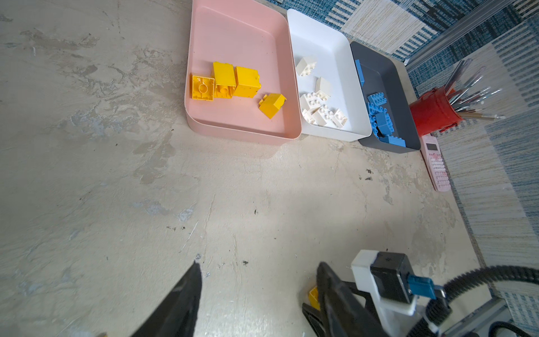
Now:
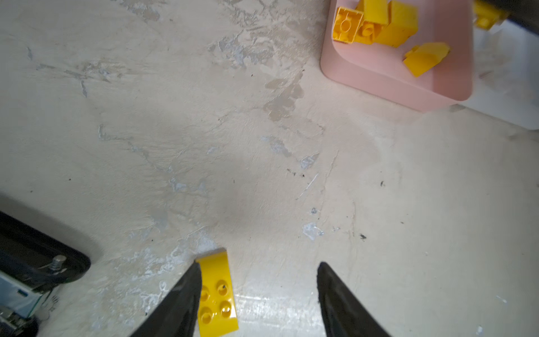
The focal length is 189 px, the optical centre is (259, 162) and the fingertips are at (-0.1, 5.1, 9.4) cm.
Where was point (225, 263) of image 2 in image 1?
out of view
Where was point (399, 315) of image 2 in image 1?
[283, 315]
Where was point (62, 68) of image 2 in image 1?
out of view
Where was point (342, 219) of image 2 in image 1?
[225, 254]
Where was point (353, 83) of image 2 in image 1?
[219, 134]
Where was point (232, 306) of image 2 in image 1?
out of view
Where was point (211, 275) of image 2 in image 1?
out of view
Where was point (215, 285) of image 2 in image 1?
out of view
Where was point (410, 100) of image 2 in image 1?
[266, 140]
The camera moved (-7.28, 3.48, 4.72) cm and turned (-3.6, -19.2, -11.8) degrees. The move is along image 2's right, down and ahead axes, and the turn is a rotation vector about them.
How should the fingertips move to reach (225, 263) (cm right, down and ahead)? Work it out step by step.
Match in image 1: out of view, so can't triangulate
Estimated depth ≈ 17.3 cm
Right of the camera ≈ -3.1 cm
Down from the camera ≈ 8.6 cm
Offset = (right, down, depth) − fingertips = (-3.1, 8.6, 17.3) − (-0.1, 5.1, 9.4) = (-3.0, 3.5, 7.9) cm
Between the fingers? no
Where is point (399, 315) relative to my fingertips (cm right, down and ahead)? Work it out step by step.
Match in image 1: (283, 315)
Lens distortion: small
Without the rotation = (283, 315) rotated by (3.6, 19.2, 11.8) degrees = (316, 315)
Parallax in x = 316 − 399 = -83 px
Pixels from centre = 316 − 259 = 57 px
Depth = (focal length × move right − pixels from centre × move ahead) ÷ parallax = (189 × (-7.28) − 57 × 4.72) ÷ (-83) = (-1375.92 − 269.04) ÷ (-83) = -1644.96 ÷ (-83) = 19.8 cm
Right of the camera ≈ 14.8 cm
Down from the camera ≈ 15.0 cm
Offset = (right, down, depth) − fingertips = (14.8, 15.0, 19.8) − (-0.1, 5.1, 9.4) = (14.9, 9.9, 10.4) cm
Between the fingers? no
